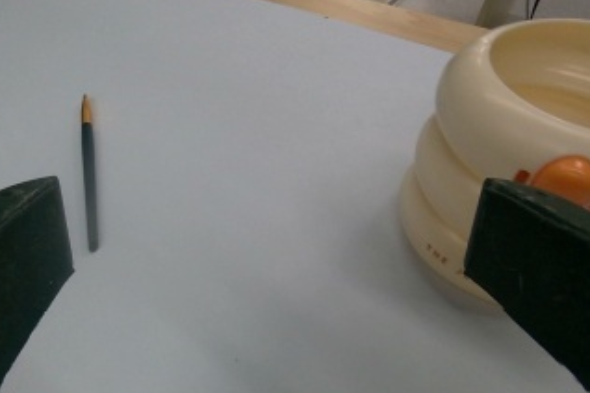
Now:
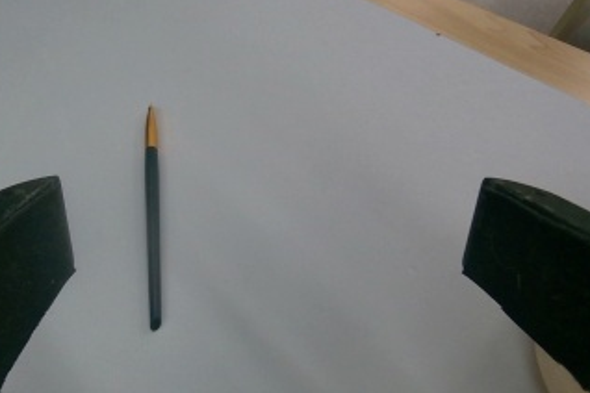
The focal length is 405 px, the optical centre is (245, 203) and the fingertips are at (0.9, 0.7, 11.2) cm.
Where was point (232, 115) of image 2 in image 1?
[156, 95]
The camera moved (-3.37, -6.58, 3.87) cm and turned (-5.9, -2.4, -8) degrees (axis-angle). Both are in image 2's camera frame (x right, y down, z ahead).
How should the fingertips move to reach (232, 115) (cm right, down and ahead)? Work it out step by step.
In image 1: (156, 95)
Lens distortion: small
Without the rotation = (156, 95) rotated by (5.9, 2.4, 8) degrees = (190, 39)
Disparity in y = 39 - 115 = -76 px
Pixels from centre = 39 - 203 = -164 px
Depth = (focal length * move down - pixels from centre * move ahead) / disparity = (405 * (-6.58) - (-164) * 3.87) / (-76) = (-2664.9 - (-634.68)) / (-76) = -2030.22 / (-76) = 26.7 cm
Right of the camera = (x - centre x) * depth / focal length = (232 - 245) * 26.7 / 405 = -0.9 cm
Down from the camera = (y - centre y) * depth / focal length = (115 - 203) * 26.7 / 405 = -5.8 cm
From the fingertips = (right, down, depth) - fingertips = (-0.9, -5.8, 26.7) - (0.9, 0.7, 11.2) = (-1.8, -6.5, 15.5) cm
Between the fingers? no
